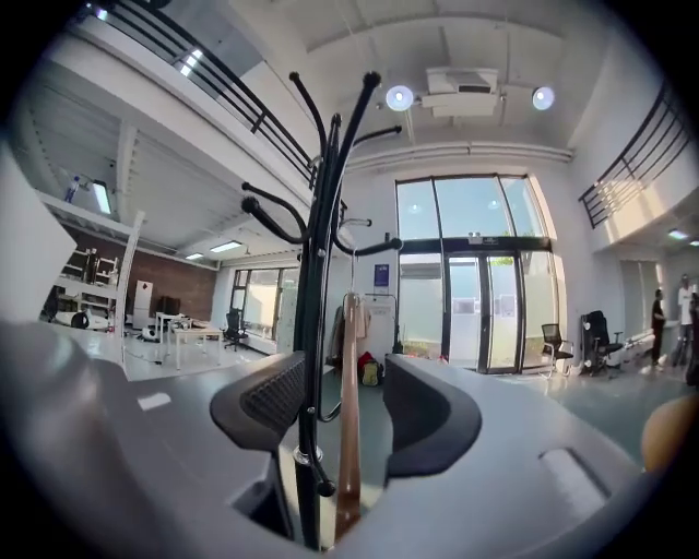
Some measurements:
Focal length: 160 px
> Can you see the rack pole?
Yes
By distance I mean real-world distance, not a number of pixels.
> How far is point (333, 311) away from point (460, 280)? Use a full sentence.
Going straight from point (333, 311) to point (460, 280) covers 2.60 metres.
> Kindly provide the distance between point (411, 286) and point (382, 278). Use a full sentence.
Going straight from point (411, 286) to point (382, 278) covers 0.60 metres.
